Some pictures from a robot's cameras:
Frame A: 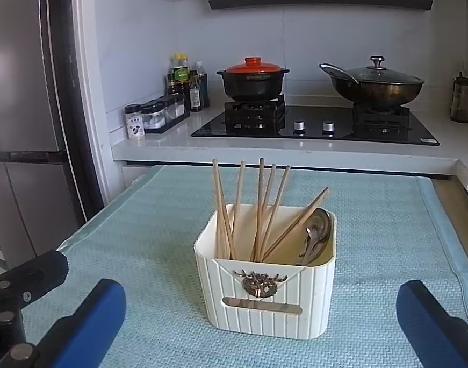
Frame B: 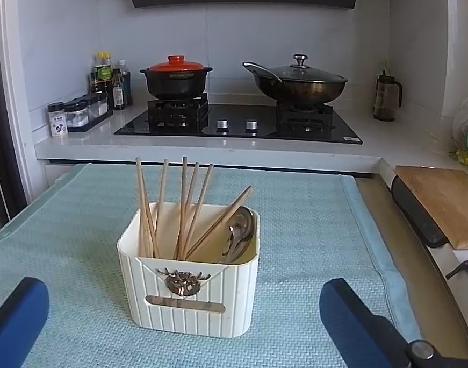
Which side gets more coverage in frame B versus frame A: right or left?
Right.

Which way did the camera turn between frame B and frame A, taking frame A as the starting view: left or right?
Right.

